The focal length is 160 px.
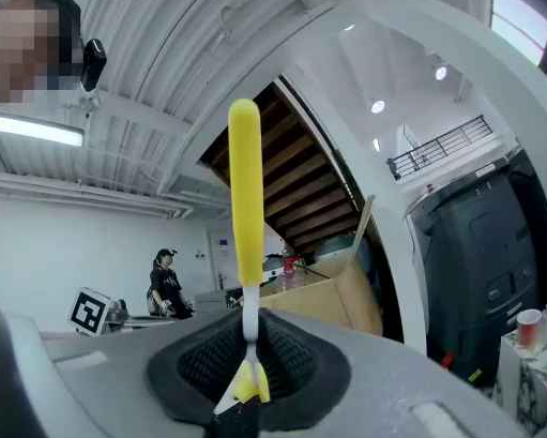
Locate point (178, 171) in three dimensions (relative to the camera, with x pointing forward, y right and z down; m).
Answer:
(1.800, -1.192, -0.618)

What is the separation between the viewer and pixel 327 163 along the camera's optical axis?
175.9 centimetres

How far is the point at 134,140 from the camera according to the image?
1359 millimetres

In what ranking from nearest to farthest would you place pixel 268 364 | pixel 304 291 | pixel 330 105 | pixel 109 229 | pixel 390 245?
pixel 268 364 → pixel 304 291 → pixel 390 245 → pixel 330 105 → pixel 109 229

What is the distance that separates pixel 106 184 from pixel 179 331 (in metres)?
2.93

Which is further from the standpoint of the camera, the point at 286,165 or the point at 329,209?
the point at 329,209

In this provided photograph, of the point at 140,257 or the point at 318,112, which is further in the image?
the point at 140,257

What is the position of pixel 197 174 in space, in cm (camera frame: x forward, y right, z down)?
(195.6, -99.3, -61.0)

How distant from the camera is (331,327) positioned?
0.07m

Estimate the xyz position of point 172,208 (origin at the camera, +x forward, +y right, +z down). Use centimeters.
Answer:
(231.8, -162.7, -19.3)

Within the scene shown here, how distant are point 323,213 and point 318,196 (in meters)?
0.32

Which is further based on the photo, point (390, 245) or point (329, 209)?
point (329, 209)

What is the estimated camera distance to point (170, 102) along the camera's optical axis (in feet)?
3.94

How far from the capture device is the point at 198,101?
1.31 m

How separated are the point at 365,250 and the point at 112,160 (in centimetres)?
307.1

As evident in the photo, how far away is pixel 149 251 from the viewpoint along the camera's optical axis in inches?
79.51

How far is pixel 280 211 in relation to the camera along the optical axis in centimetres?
243.3

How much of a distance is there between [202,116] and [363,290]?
5.714ft

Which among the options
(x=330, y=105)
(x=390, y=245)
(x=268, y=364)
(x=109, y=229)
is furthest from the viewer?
(x=109, y=229)

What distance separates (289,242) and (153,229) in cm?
234.9

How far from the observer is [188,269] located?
2429 mm

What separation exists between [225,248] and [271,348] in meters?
3.34

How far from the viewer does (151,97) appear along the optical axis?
1073 mm
